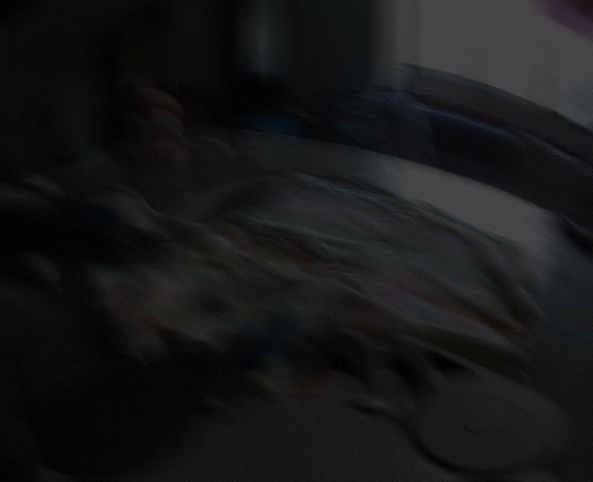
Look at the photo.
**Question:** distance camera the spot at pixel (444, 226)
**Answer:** Depth: 29.6 centimeters.

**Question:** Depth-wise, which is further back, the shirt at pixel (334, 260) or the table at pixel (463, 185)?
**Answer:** The table is further away.

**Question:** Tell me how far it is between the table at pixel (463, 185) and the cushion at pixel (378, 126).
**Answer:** They're about 121.9 centimeters apart.

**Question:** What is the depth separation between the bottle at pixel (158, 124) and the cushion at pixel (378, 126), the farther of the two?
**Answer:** 96.5 centimeters more distance.

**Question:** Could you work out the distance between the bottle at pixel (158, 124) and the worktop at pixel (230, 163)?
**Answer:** It's about 21.2 centimeters.

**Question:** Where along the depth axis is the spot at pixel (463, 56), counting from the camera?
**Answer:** Estimated at 163.6 centimeters.

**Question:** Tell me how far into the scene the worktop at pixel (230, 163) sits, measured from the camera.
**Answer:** 48.2 centimeters or so.

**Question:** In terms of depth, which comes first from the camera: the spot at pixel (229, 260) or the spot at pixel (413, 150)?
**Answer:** I'd say the spot at pixel (229, 260).

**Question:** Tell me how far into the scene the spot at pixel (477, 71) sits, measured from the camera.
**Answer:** Approximately 164.2 centimeters.

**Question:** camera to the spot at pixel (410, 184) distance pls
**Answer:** Close to 42.1 centimeters.

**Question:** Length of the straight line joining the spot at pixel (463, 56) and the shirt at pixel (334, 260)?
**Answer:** Straight line: 270.8 centimeters.

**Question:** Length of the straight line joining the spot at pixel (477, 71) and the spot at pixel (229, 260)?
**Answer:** Looks like 275.1 centimeters.

